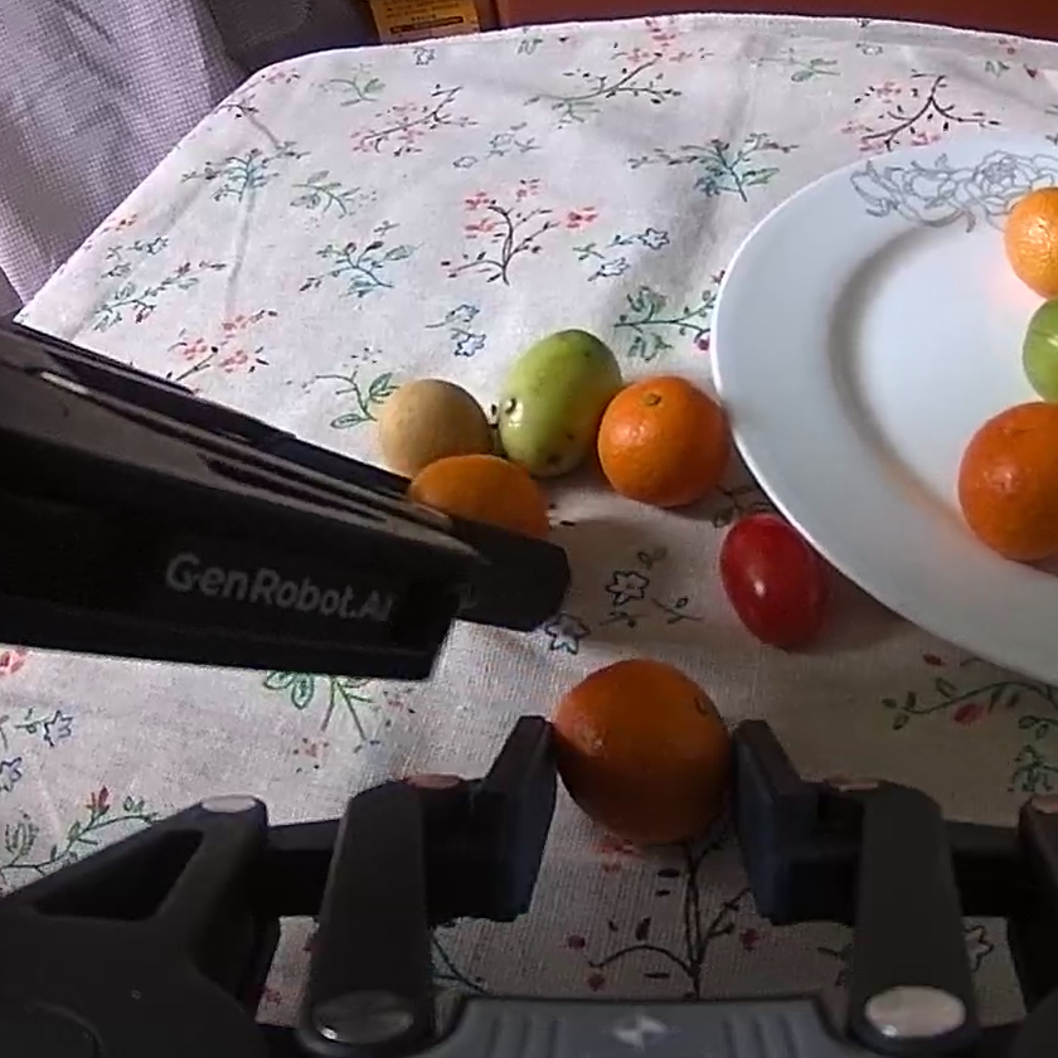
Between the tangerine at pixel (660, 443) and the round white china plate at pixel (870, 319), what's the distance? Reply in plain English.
Straight-line distance, the tangerine at pixel (660, 443) to the round white china plate at pixel (870, 319): 78 millimetres.
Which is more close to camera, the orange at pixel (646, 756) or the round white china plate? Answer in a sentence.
In the comparison between the orange at pixel (646, 756) and the round white china plate, the closer to the camera is the orange.
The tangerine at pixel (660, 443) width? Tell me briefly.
The tangerine at pixel (660, 443) is roughly 28 millimetres across.
